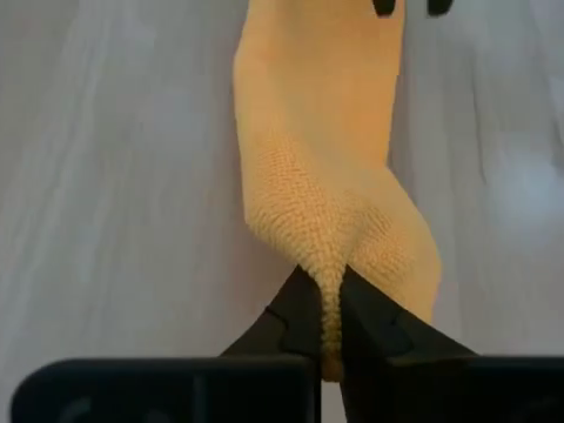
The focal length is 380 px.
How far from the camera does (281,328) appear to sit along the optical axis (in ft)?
0.219

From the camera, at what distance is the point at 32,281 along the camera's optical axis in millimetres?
168

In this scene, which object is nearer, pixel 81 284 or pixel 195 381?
pixel 195 381

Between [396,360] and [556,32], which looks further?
[556,32]

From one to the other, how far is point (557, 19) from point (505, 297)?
25.9cm

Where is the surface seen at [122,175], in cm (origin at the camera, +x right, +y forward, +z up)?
(-8.1, 19.4, 1.8)

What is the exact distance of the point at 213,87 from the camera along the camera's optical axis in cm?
22.2

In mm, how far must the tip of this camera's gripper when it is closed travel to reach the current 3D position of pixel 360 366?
39

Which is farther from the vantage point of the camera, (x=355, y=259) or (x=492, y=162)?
(x=492, y=162)

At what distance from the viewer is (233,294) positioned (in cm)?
18.4

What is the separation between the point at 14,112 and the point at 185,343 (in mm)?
145

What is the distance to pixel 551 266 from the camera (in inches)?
8.95

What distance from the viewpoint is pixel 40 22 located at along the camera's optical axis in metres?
0.214

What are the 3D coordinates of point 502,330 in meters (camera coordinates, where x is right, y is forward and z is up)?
(0.122, 0.206, -0.066)

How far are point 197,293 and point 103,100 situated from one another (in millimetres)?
116

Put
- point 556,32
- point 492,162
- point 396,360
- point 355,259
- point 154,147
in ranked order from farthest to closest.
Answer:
point 556,32, point 492,162, point 154,147, point 355,259, point 396,360

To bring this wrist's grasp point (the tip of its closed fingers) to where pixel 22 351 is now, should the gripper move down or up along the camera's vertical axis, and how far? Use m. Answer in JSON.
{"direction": "down", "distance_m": 0.039}

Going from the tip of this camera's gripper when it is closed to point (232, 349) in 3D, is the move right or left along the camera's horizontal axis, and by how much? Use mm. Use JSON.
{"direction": "left", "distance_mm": 20}

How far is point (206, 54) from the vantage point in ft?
0.753

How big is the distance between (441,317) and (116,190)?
7.12 inches

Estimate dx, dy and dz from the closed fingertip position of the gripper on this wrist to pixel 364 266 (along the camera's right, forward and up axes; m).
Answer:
(0.012, 0.003, 0.004)

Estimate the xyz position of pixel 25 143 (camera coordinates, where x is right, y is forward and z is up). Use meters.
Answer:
(-0.127, 0.189, 0.033)

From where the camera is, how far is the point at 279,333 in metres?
0.065

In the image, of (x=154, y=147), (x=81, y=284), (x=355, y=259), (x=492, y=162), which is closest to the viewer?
(x=355, y=259)

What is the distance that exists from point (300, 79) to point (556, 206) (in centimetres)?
19.0

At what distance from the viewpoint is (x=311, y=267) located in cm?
9.5

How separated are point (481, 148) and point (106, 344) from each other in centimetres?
24.5
